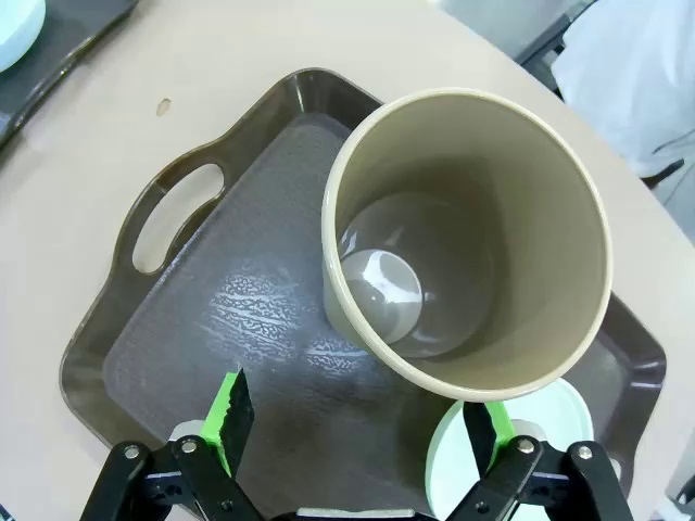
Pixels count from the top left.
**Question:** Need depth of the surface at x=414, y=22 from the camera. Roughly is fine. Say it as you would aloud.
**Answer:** Thirty centimetres.

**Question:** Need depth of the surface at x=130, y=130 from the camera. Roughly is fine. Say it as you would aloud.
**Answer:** Twenty-six centimetres.

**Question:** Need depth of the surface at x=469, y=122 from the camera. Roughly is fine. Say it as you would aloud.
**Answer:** Twelve centimetres.

